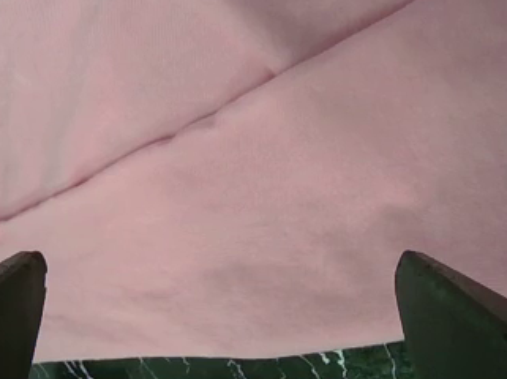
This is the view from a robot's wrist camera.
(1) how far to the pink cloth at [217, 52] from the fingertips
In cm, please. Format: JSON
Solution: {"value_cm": 12.4}
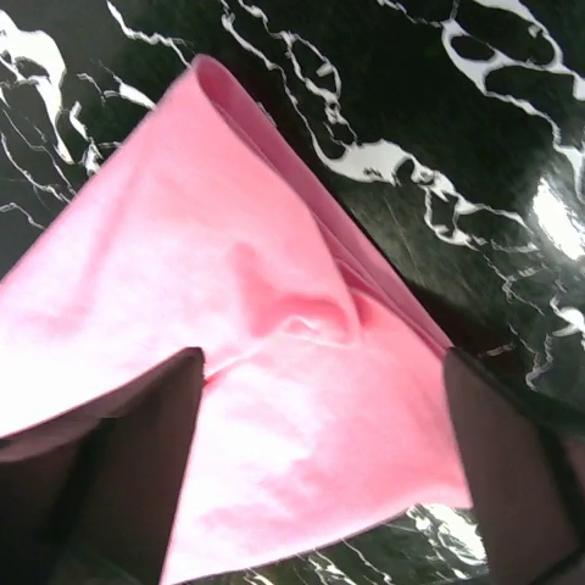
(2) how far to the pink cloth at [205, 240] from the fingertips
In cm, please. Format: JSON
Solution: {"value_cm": 8.6}
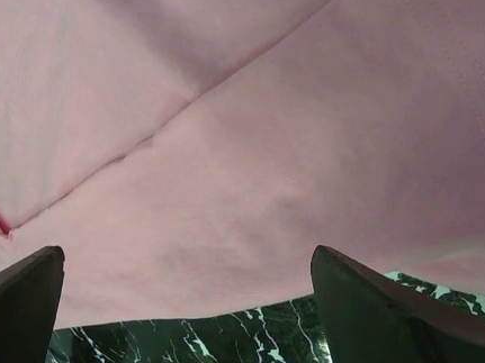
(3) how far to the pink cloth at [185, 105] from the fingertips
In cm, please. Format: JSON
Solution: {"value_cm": 10.1}
